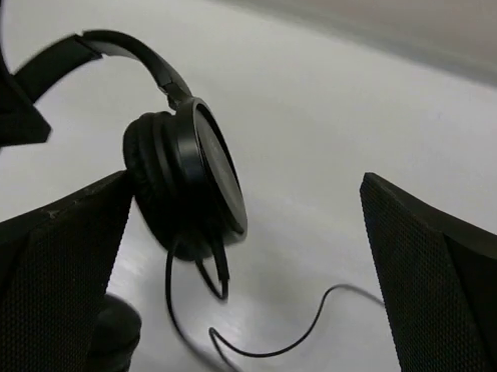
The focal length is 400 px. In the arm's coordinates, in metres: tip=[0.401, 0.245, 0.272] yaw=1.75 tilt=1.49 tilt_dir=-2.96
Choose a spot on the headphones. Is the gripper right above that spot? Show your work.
Headphones: at (181, 172)
Spot straight below the gripper: (276, 314)
Gap right in the image ≈ -0.025 m
Gap up in the image ≈ 0.004 m
Image right, in the arm's axes = (cos(yaw), sin(yaw)) = (cos(1.75), sin(1.75)) = (-0.178, 0.984)
Image up, in the arm's axes = (-sin(yaw), cos(yaw)) = (-0.984, -0.178)
Move = gap right × image right + gap up × image up = -0.025 × (-0.178, 0.984) + 0.004 × (-0.984, -0.178) = (0.001, -0.025) m
Target = tip + move = (0.401, 0.245) + (0.001, -0.025) = (0.402, 0.220) m
Distance to move = √(0.001² + (-0.025)²) = 0.025 m
Lined up (within 0.02 m)? 0.025 ≥ 0.02, so no
